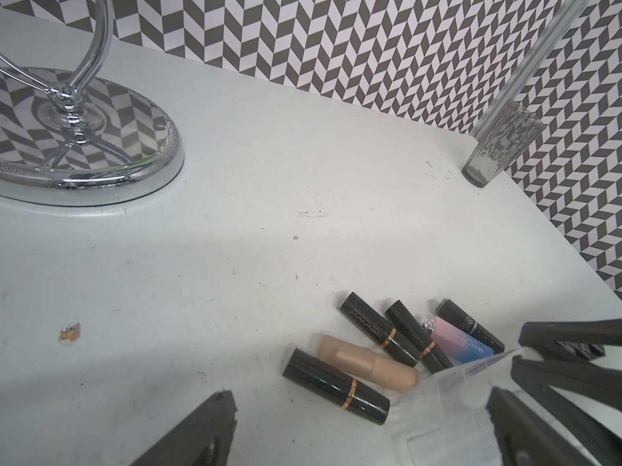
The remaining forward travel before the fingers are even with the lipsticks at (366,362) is 0.092 meters.
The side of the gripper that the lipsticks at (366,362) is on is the right.
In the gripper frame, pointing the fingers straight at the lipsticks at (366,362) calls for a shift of 0.013 meters to the right and 0.088 meters down.
